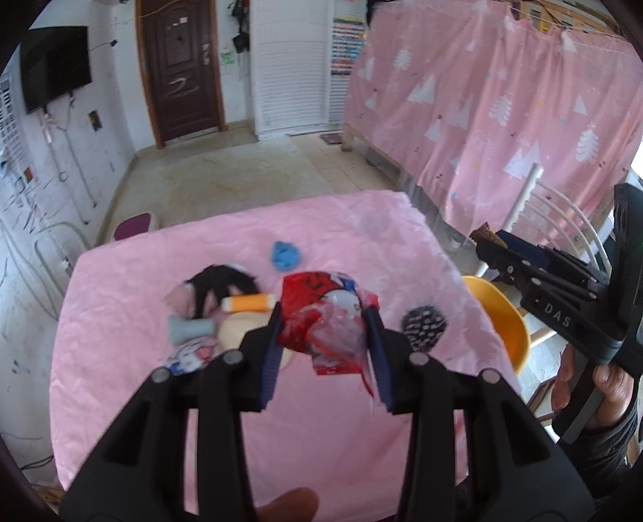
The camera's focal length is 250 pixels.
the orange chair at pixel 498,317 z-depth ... 16 in.
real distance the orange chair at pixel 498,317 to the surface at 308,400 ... 17 in.
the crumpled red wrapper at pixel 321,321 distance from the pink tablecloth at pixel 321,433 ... 6 in.
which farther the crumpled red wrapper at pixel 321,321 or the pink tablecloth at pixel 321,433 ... The pink tablecloth.
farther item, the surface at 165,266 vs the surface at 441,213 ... The surface at 441,213.
